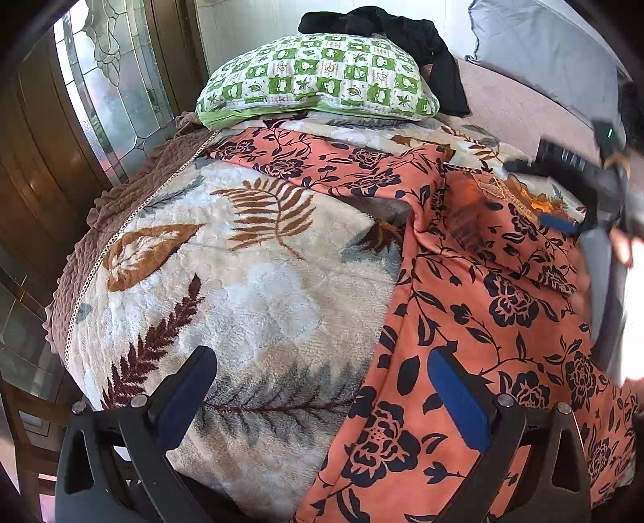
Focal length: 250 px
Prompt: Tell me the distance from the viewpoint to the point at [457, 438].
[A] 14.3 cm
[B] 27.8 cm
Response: [A] 14.3 cm

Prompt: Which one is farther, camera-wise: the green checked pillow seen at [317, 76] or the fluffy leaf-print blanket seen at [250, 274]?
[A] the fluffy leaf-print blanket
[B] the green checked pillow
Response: [B] the green checked pillow

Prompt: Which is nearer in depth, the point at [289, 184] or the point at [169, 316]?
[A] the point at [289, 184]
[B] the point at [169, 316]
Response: [B] the point at [169, 316]

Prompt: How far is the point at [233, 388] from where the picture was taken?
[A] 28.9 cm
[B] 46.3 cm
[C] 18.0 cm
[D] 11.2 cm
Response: [C] 18.0 cm

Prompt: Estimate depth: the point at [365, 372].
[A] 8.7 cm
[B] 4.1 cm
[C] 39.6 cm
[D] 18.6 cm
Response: [D] 18.6 cm

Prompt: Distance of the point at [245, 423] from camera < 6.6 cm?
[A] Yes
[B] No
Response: [B] No

